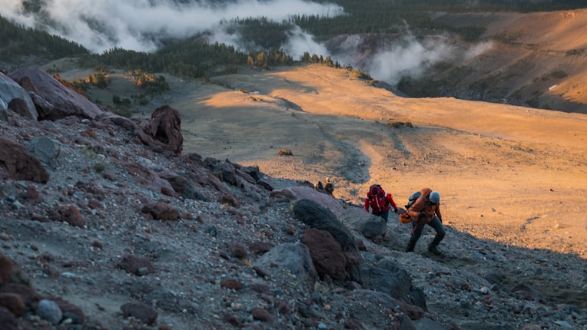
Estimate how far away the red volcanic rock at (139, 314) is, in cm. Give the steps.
Edges: (121, 306), (157, 318)
True size ≈ 35.7 cm
Apparent size = √((157 − 121)² + (318 − 306)²) = 38 px
Focal length ≈ 620 px
Depth = focal length × true size ÷ apparent size = 620 × 35.7 ÷ 38 = 582.5 cm
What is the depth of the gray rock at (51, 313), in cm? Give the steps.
Edges: (36, 304), (62, 317)
True size ≈ 24.1 cm
Apparent size = √((62 − 36)² + (317 − 304)²) = 29 px
Depth = focal length × true size ÷ apparent size = 620 × 24.1 ÷ 29 = 515.2 cm
